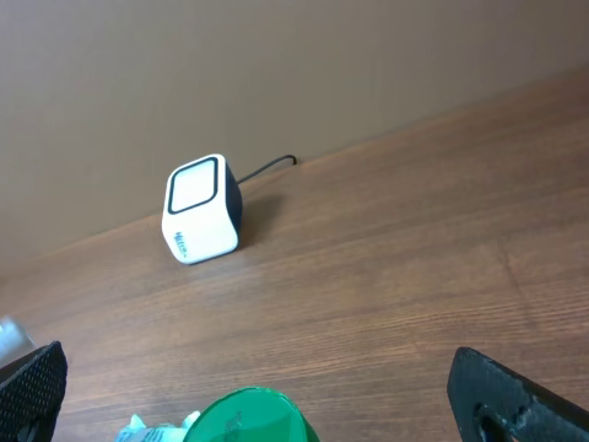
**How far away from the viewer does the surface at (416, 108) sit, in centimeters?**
57.5cm.

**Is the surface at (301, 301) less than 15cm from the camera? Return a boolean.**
False

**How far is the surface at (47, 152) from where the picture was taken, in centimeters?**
63.9cm.

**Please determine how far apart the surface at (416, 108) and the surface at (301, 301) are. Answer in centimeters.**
35.3cm.

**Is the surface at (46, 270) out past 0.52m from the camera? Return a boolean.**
True

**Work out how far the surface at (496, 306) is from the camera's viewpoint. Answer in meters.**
0.288m.

